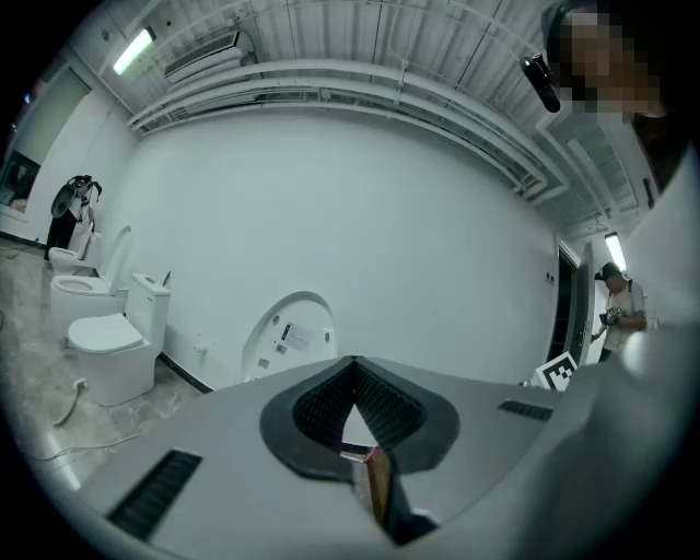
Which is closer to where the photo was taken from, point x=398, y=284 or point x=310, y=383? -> Point x=310, y=383.
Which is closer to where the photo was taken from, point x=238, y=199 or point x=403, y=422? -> Point x=403, y=422.
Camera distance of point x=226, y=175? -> 41.4 inches.
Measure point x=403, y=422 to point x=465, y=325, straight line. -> 46.5 inches.
